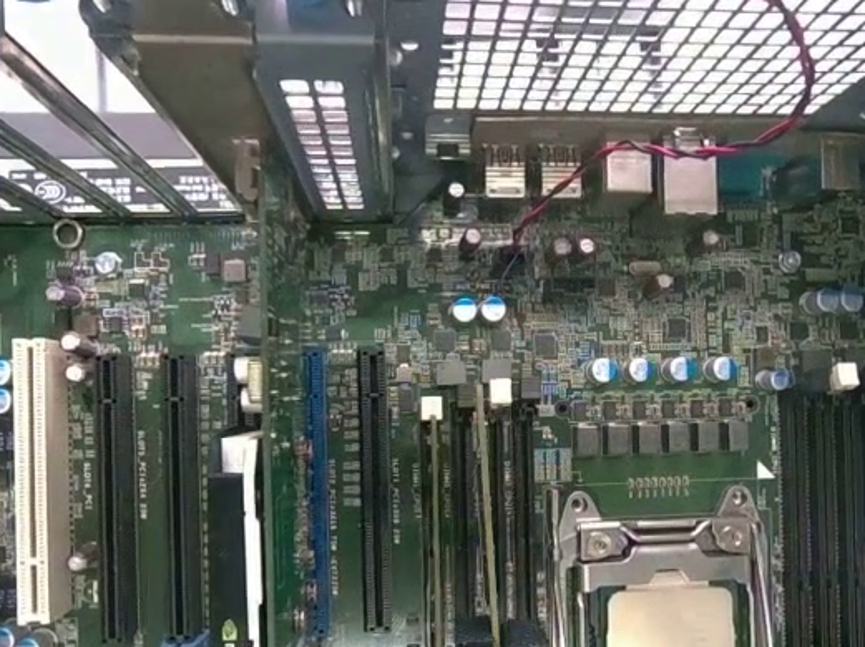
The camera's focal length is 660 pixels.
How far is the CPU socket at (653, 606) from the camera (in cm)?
22.4
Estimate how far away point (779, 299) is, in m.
0.229
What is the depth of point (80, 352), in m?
0.202
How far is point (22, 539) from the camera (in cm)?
19.3
